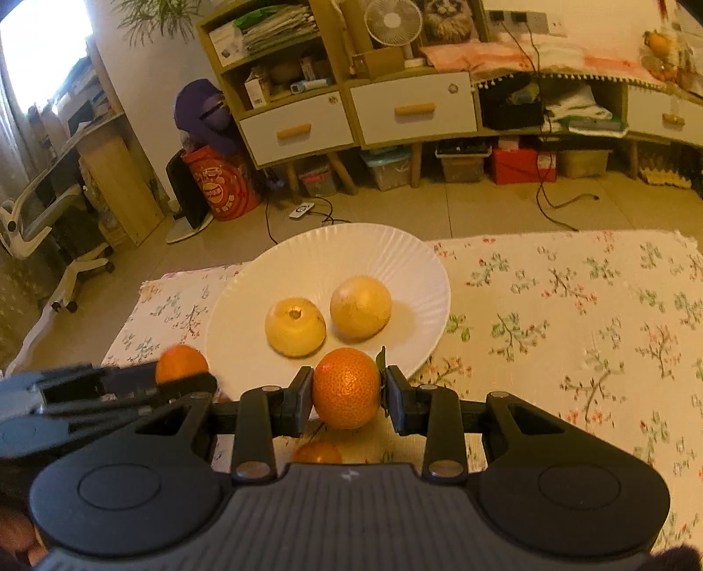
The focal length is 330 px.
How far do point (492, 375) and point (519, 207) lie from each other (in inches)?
32.62

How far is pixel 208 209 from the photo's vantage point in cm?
138.1

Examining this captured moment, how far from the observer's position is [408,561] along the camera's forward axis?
3.5 cm

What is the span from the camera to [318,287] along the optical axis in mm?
321

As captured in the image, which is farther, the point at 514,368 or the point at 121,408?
the point at 514,368

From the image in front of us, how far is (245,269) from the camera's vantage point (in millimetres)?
324

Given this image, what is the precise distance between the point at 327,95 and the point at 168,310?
80.2 cm

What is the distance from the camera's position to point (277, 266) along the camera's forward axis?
329 millimetres

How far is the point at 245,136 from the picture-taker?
988 mm

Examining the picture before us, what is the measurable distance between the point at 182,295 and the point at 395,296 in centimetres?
29.2

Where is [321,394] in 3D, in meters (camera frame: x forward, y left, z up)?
(0.126, 0.011, -0.038)

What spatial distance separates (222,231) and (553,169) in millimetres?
1266

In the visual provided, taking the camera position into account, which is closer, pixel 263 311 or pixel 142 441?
pixel 142 441

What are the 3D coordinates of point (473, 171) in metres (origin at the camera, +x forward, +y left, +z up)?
(0.981, -0.419, 0.426)

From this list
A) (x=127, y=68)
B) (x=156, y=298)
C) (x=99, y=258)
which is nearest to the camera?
(x=156, y=298)

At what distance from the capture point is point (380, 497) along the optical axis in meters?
0.05

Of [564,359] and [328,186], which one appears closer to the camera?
[564,359]

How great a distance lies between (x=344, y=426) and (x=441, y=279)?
6.20 inches

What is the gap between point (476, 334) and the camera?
0.24m

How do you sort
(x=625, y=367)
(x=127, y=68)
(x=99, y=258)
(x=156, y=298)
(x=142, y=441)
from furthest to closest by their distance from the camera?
(x=99, y=258) > (x=127, y=68) > (x=156, y=298) > (x=625, y=367) > (x=142, y=441)

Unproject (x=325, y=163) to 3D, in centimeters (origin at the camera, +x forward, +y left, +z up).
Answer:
(108.2, 8.0, 47.5)

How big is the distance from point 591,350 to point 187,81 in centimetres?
160.0

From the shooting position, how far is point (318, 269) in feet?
1.07
